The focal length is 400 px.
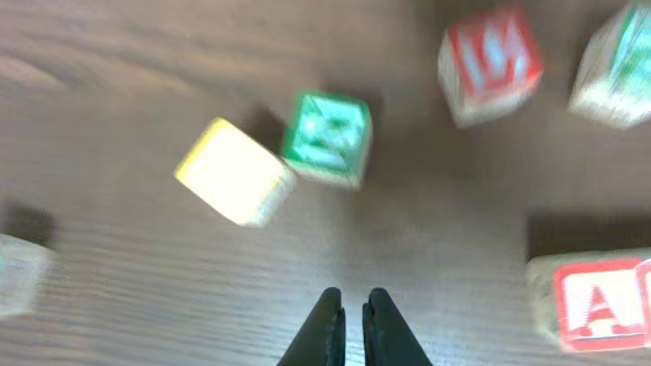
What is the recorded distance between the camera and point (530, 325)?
166 millimetres

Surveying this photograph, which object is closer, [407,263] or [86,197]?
[407,263]

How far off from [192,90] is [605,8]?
0.659 ft

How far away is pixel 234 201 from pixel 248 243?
0.035m

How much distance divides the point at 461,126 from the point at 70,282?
19.9cm

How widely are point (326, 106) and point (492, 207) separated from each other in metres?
0.086

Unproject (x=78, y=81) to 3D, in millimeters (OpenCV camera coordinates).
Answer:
(-127, -52, 211)

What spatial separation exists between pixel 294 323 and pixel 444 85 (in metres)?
0.128

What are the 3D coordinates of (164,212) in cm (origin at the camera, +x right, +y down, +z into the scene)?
(-7.6, 1.4, 19.6)

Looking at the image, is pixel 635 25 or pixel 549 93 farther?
pixel 549 93

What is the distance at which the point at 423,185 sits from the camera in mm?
179

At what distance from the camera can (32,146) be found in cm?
21.1

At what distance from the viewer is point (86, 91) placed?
21.0 cm

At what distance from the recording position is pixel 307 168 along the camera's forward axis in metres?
0.159

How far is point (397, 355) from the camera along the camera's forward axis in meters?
0.066

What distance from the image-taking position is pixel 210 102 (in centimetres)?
19.9

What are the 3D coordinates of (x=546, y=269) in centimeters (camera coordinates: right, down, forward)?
(8.6, 3.4, 15.0)

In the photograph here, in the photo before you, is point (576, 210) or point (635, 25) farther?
point (576, 210)

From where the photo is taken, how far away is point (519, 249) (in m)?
0.170

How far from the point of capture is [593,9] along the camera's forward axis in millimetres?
176

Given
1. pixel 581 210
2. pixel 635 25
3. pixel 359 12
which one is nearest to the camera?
pixel 635 25

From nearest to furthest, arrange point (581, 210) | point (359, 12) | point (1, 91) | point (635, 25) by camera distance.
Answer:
point (635, 25), point (581, 210), point (359, 12), point (1, 91)
